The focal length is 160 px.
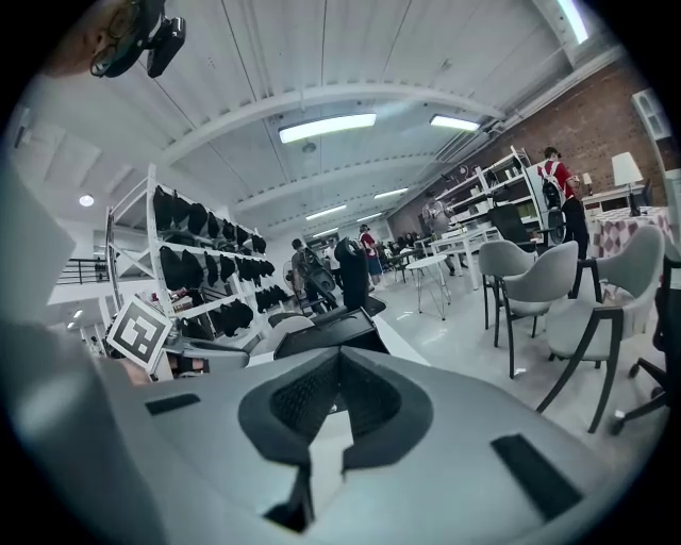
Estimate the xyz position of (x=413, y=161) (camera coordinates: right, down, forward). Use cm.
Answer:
(174.7, -260.6, 321.0)

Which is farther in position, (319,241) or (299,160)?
(319,241)

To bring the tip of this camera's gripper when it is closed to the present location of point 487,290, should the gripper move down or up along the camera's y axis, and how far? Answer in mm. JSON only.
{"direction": "down", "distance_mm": 203}

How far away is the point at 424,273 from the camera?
3598 millimetres

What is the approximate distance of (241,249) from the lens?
1.89m

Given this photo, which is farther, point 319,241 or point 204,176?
point 319,241

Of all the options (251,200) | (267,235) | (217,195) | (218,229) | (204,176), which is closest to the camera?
(218,229)

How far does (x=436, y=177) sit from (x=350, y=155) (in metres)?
2.98

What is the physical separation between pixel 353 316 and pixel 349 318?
0.01m

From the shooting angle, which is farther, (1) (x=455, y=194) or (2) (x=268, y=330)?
(1) (x=455, y=194)

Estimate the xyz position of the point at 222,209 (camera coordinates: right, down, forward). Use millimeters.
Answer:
(-2181, -1131, 2481)

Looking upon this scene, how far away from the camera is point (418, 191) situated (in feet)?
14.53

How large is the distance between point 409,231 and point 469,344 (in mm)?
3890

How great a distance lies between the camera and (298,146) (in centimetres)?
201.5

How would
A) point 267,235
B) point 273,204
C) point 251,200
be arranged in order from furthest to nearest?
point 267,235 → point 273,204 → point 251,200

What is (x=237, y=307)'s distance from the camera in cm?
115.9

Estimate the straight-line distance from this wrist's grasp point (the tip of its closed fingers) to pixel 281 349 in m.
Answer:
0.32

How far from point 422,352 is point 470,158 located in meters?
4.54

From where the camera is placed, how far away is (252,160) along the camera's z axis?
6.284ft

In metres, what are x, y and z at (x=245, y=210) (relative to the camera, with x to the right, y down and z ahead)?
(-1.974, -1.243, 2.930)

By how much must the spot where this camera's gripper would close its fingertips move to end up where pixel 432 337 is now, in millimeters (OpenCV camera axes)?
(904, 609, 1260)

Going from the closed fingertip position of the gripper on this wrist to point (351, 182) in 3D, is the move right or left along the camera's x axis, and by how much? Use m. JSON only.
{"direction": "right", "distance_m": 0.285}

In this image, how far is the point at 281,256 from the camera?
14.477 ft

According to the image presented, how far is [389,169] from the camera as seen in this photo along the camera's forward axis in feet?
11.53

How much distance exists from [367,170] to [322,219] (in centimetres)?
185.1

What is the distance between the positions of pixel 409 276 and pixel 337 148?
10.532 feet

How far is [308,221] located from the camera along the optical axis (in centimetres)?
441.9
